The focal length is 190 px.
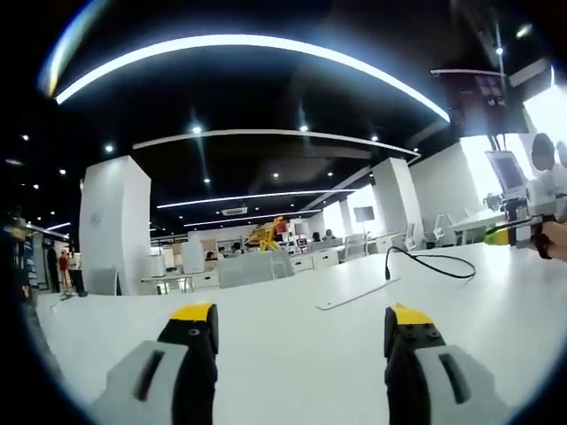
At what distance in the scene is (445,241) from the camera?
373.4cm

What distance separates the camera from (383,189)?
14.460 feet

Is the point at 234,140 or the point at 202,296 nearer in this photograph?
the point at 202,296

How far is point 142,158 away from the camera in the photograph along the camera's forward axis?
2.476 m

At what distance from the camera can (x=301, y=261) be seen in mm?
2462

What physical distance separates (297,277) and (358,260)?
426 millimetres

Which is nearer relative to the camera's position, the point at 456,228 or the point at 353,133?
the point at 456,228

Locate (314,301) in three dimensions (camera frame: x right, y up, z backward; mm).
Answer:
(47, -246, -508)

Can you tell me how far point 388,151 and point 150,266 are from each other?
5259mm

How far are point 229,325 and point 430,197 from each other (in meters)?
5.600

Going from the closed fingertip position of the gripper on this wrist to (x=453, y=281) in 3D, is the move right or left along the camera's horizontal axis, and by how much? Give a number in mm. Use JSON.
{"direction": "right", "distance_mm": 391}

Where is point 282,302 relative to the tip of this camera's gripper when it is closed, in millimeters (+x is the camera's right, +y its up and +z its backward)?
(-47, -216, -420)

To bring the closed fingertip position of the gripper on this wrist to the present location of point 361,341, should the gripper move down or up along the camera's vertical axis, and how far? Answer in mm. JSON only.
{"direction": "down", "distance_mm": 147}

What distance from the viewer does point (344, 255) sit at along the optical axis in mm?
2726

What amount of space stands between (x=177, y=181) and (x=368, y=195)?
5.751m

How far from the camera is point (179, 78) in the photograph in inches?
55.67

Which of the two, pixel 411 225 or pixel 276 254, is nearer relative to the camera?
pixel 276 254

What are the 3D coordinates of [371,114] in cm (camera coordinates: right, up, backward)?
(130.6, 182.0, -277.0)

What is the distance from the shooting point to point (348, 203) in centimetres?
622.1

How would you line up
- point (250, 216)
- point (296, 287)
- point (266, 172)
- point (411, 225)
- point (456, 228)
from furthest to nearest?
point (250, 216), point (266, 172), point (411, 225), point (456, 228), point (296, 287)

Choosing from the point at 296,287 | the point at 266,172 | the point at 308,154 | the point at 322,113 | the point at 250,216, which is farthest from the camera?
the point at 250,216

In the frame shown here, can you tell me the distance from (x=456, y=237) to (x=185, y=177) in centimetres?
517.8

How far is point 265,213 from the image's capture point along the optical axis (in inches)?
227.96

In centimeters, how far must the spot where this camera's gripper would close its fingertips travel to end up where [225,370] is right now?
21.8

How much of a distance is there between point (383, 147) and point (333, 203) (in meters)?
2.744

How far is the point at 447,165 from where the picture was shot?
3.556 m

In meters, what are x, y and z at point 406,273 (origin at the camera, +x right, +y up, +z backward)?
(0.376, -0.194, -0.552)
